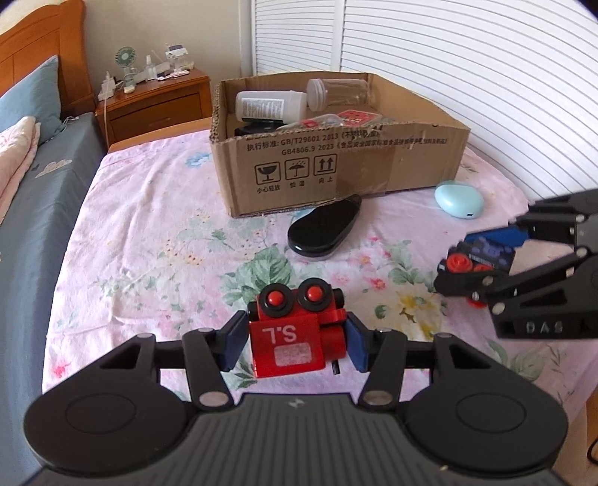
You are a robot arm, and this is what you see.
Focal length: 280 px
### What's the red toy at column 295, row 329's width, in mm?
46 mm

